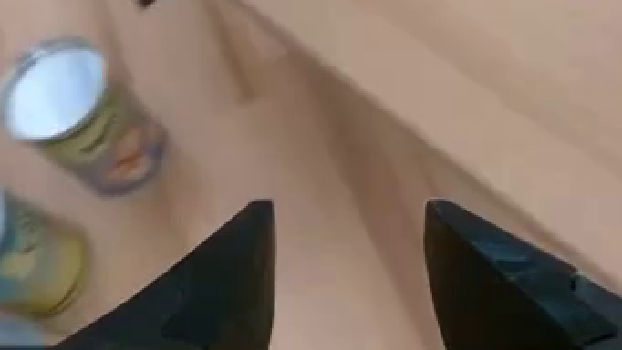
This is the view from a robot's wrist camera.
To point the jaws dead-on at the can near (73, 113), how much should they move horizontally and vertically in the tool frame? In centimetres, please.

It's 14.0 centimetres left and 5.8 centimetres down in the gripper's frame.

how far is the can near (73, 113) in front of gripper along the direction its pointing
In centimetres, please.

Close to 21.6 centimetres.

